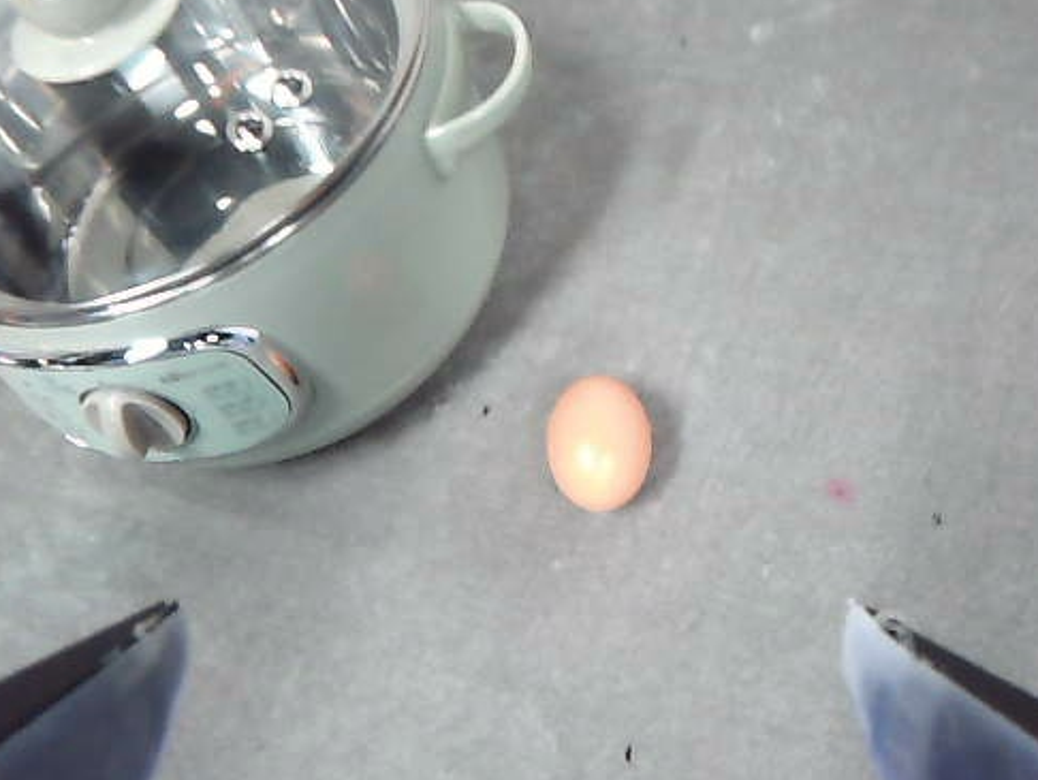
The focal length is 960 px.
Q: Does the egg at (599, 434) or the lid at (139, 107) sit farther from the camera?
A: lid
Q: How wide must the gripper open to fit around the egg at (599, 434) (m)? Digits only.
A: 0.042
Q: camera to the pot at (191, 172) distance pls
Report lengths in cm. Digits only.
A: 46.9
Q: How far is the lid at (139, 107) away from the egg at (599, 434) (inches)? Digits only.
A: 10.5
